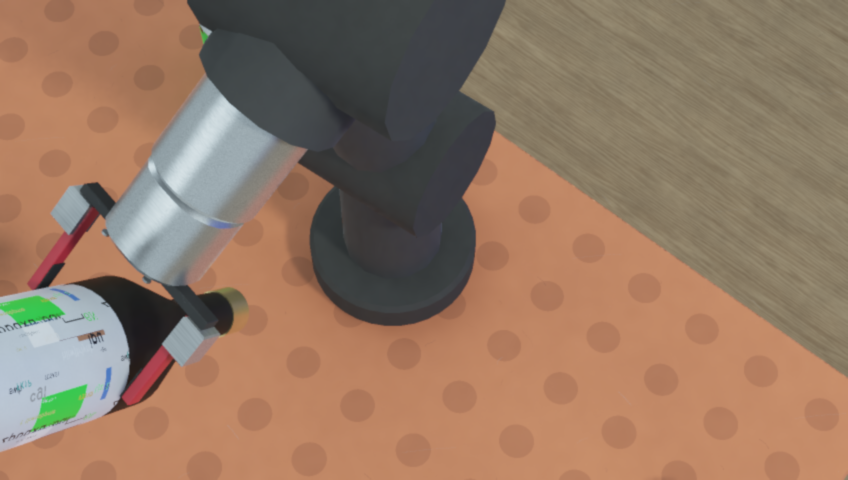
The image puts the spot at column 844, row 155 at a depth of 225.0 centimeters.
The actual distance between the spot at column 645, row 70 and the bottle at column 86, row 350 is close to 172.4 centimeters.
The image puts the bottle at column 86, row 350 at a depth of 71.9 centimeters.
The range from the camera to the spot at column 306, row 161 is 101.0 centimeters.
